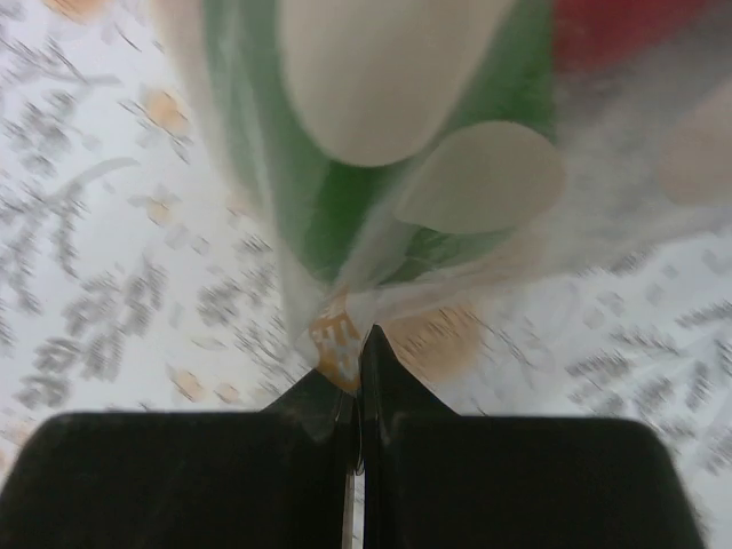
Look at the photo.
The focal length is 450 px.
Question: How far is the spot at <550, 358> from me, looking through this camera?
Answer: About 16.5 cm

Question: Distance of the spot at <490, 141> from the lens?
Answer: About 14.9 cm

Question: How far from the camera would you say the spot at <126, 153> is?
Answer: About 18.4 cm

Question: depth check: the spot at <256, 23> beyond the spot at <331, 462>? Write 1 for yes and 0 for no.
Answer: 1

